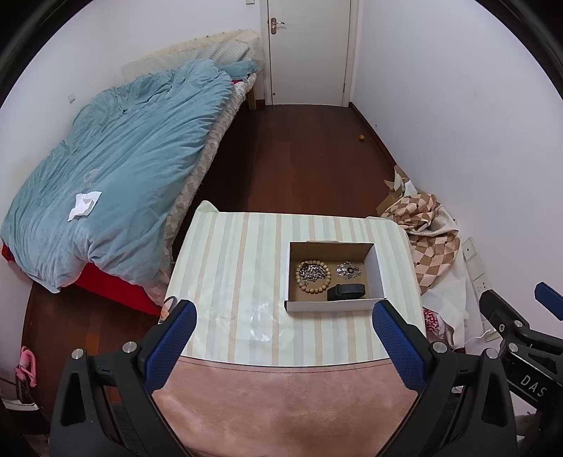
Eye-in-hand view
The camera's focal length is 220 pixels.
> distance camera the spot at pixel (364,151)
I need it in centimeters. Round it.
151 cm
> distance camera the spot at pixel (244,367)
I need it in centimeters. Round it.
34 cm
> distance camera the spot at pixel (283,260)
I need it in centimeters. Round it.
47 cm
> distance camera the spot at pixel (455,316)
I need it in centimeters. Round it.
57 cm
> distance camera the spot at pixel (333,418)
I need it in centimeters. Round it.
28 cm
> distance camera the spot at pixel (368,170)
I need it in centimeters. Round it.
137 cm
